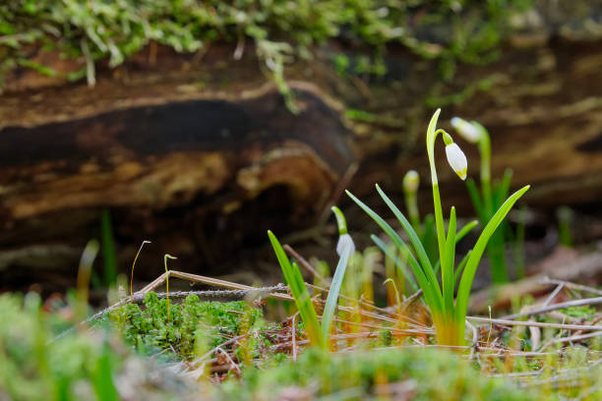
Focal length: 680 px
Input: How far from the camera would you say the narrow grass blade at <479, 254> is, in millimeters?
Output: I'd estimate 270 millimeters.
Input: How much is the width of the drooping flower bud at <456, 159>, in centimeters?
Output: roughly 0.7 centimeters
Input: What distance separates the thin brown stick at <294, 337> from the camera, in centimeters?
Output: Roughly 25.5 centimeters.
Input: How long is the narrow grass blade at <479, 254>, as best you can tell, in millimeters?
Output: 61 millimeters or so.
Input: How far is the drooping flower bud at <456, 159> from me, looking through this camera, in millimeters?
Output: Estimated at 278 millimeters.
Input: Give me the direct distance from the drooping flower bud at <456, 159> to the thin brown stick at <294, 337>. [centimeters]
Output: Roughly 9.8 centimeters.
